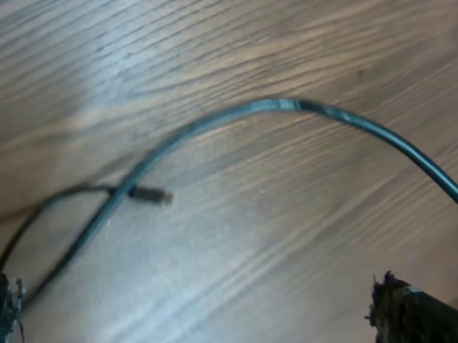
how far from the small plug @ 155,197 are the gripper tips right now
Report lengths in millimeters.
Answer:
Around 202 mm, I'd say.
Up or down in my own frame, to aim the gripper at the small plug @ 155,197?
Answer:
The gripper should go down.
